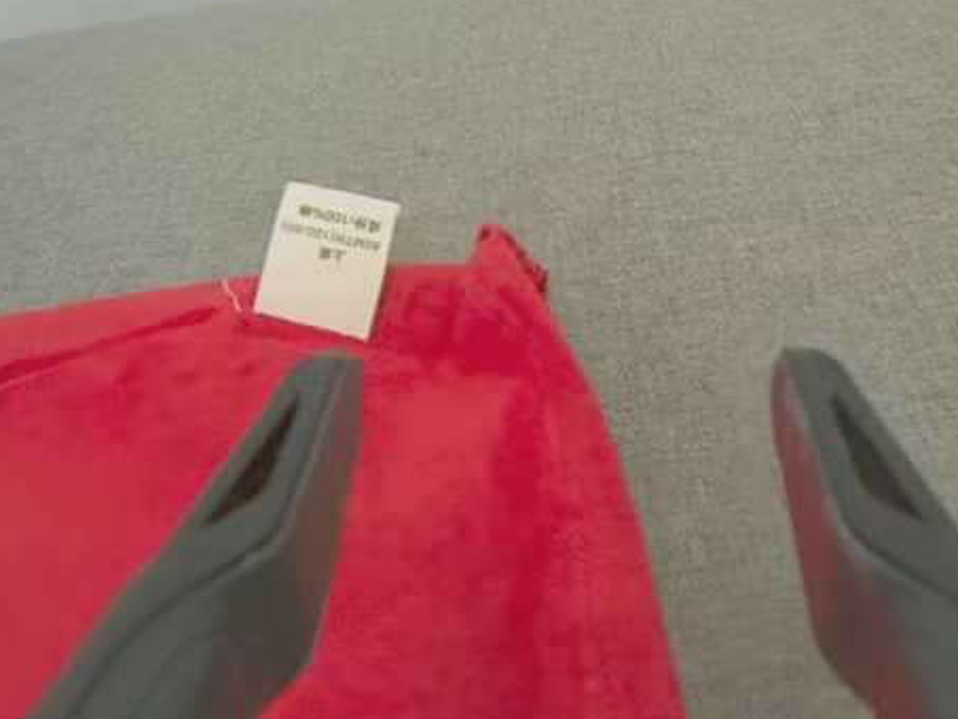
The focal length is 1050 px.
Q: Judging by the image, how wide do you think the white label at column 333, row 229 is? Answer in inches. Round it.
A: 1 inch
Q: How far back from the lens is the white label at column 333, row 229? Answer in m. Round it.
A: 0.23 meters
